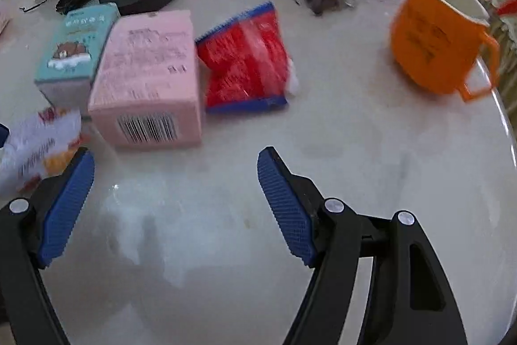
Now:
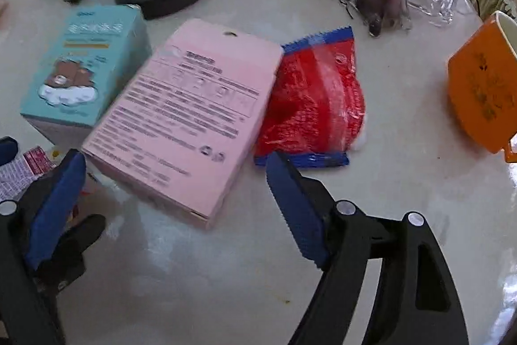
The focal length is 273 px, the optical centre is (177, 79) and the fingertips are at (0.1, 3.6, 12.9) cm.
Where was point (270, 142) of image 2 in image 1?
[215, 93]
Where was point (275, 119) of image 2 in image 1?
[217, 77]
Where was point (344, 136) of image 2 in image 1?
[276, 82]
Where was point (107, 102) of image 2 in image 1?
[96, 66]
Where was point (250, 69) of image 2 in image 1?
[186, 36]
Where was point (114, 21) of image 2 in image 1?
[98, 14]
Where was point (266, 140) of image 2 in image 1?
[212, 91]
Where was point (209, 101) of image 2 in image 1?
[163, 61]
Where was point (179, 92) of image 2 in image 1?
[143, 57]
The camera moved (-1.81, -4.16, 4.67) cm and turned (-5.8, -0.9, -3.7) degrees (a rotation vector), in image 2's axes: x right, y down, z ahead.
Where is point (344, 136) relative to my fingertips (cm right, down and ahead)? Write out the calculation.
Match in image 1: (276, 82)
Lens distortion: too large to triangulate
Depth by eye ~ 12.3 cm
Right of the camera ~ 8.9 cm
Down from the camera ~ 3.1 cm
Offset = (right, down, depth) - fingertips = (8.9, 3.1, 12.3) - (0.1, 3.6, 12.9) = (8.8, -0.5, -0.6) cm
Would closing now pinch that exact spot? no
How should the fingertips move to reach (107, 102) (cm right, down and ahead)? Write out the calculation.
Match in image 1: (96, 66)
Lens distortion: small
Corrected for the turn = (96, 66) rotated by (5.8, 0.9, 3.7) degrees = (102, 33)
Parallax in y = 33 - 102 = -69 px
Pixels from centre = 33 - 79 = -46 px
Depth = (focal length * move down - pixels from centre * move ahead) / parallax = (273 * (-4.16) - (-46) * 4.67) / (-69) = (-1135.68 - (-214.82)) / (-69) = -920.86 / (-69) = 13.3 cm
Right of the camera = (x - centre x) * depth / focal length = (107 - 177) * 13.3 / 273 = -3.4 cm
Down from the camera = (y - centre y) * depth / focal length = (102 - 79) * 13.3 / 273 = 1.1 cm
Offset = (right, down, depth) - fingertips = (-3.4, 1.1, 13.3) - (0.1, 3.6, 12.9) = (-3.5, -2.5, 0.4) cm
Would closing now pinch that exact spot? no
